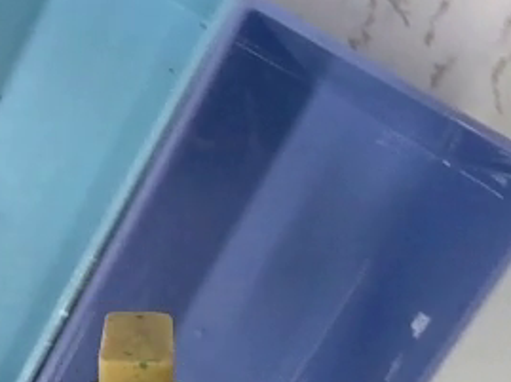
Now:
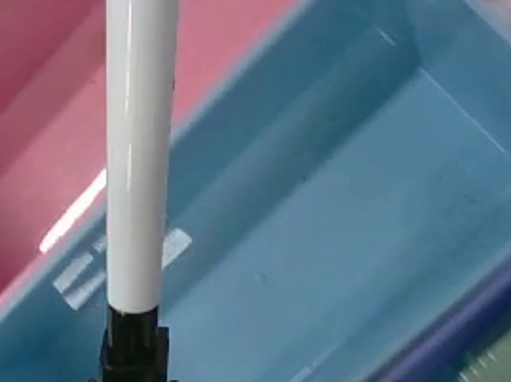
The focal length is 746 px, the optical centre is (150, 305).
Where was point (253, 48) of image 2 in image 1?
out of view
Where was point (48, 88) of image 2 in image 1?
out of view
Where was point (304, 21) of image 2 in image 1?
out of view
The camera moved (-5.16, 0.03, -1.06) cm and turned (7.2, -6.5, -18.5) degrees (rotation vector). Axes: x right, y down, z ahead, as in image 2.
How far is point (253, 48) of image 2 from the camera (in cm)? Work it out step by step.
Same point in image 1: out of view, so can't triangulate
Estimated depth ≈ 17.0 cm
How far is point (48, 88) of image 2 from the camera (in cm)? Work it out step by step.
Same point in image 1: out of view, so can't triangulate
Estimated depth ≈ 25.9 cm
